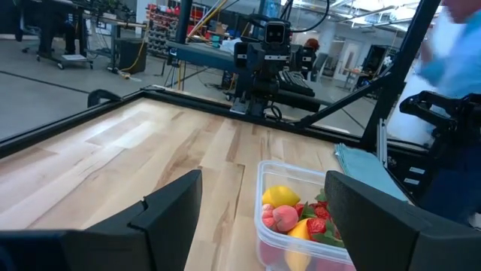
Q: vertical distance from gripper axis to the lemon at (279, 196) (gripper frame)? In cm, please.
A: 13.6cm down
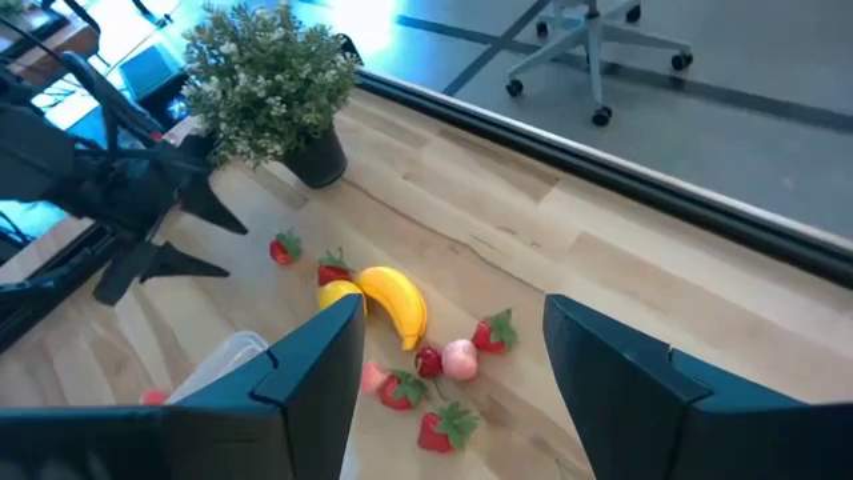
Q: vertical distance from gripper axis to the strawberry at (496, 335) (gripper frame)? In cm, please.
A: 14.1cm down
